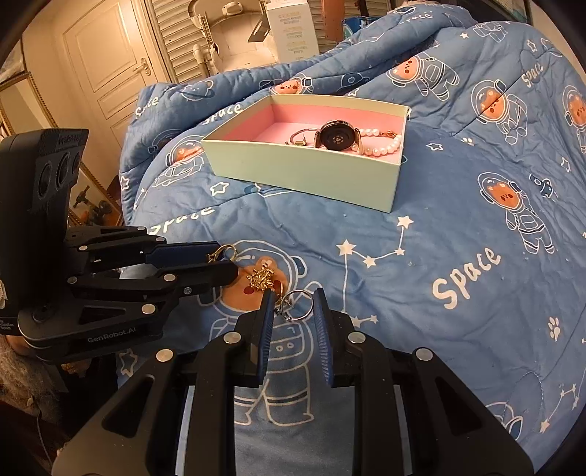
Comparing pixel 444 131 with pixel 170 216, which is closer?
pixel 170 216

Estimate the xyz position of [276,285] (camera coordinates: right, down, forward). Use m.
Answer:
(-0.011, 0.033, 0.149)

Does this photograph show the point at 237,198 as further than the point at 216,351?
Yes

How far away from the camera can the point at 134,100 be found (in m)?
1.41

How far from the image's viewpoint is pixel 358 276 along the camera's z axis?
143 millimetres

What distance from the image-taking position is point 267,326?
92mm

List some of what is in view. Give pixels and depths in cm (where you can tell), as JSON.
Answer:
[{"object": "white door", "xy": [106, 65]}, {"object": "box", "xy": [304, 168], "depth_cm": 18.5}, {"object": "silver ring", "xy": [298, 306]}, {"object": "pearl bracelet", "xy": [381, 141]}]

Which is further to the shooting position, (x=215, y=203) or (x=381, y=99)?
(x=381, y=99)

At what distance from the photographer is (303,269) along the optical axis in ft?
0.50

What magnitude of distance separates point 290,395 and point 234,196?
0.18 m

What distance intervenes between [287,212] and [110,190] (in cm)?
250.9

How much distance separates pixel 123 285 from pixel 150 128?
0.33 meters

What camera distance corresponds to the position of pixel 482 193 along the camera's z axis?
16.7 centimetres

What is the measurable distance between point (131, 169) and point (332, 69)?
392mm

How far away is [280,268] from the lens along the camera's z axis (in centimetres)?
15.7

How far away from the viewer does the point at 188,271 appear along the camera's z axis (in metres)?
0.13

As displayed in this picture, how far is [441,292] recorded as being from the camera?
121mm

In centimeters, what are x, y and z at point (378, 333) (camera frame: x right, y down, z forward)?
(5.0, 5.7, 11.5)
